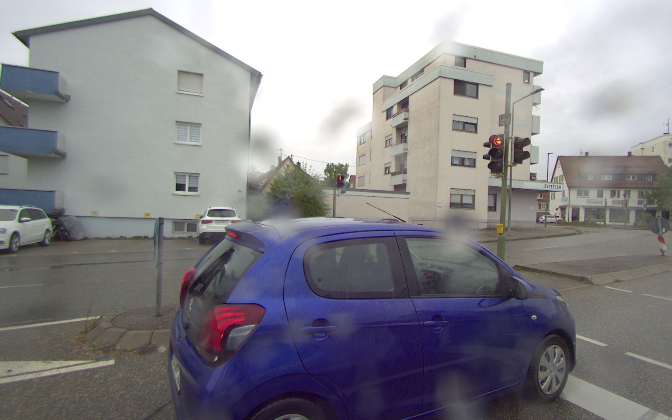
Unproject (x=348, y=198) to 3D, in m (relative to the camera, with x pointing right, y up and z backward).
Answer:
(0.72, 0.60, -19.84)

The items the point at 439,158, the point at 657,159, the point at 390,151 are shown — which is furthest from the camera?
the point at 657,159

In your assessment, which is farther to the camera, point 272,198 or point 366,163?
point 366,163

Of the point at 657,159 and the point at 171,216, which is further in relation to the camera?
the point at 657,159

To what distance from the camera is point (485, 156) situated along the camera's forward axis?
7846 mm

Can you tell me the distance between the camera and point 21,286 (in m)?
6.71

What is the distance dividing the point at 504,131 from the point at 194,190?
16818 millimetres

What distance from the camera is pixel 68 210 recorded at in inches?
723

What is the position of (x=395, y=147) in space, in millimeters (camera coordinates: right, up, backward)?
(5674, 5767, -34882)

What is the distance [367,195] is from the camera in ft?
66.2

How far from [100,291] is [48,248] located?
24.0 feet

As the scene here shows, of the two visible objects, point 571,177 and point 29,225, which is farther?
point 571,177

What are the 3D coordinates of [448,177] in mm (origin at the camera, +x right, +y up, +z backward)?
(9169, 2507, -29466)

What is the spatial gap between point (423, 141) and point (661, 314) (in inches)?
835

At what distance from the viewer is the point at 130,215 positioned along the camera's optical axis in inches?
759

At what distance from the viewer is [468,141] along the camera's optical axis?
98.7 feet

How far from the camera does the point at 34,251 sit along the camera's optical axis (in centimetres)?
1141

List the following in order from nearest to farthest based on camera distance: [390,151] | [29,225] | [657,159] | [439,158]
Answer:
1. [29,225]
2. [439,158]
3. [390,151]
4. [657,159]

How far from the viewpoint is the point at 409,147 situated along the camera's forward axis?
33.3 meters

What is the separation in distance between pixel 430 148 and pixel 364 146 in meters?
19.8

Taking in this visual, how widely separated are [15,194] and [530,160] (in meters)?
38.0

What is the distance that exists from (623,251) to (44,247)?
20167 millimetres

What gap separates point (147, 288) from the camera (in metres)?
19.3
